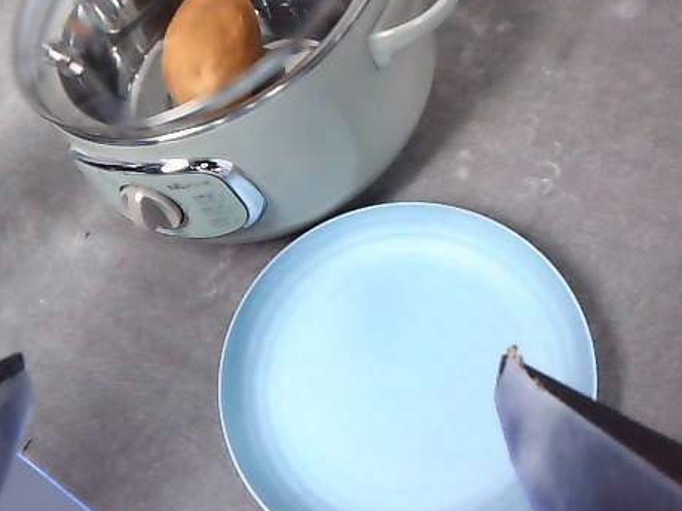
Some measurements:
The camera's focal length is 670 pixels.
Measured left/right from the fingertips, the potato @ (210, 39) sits 3.3 cm left.
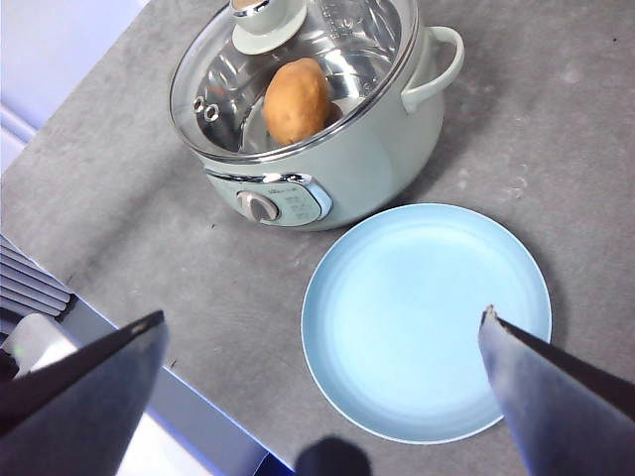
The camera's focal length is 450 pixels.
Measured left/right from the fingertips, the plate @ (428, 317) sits 8.7 cm right.
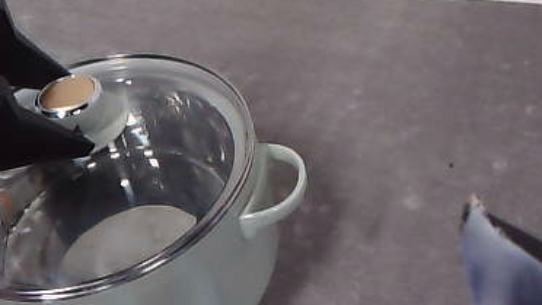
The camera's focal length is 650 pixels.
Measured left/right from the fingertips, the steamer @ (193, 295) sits 2.5 cm left.
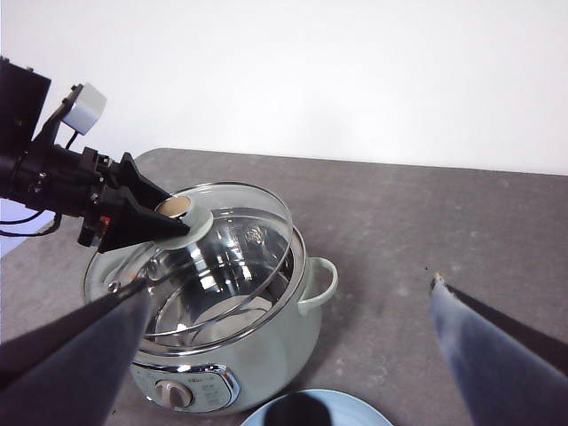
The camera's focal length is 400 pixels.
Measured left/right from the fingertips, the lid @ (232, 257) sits 8.2 cm left.
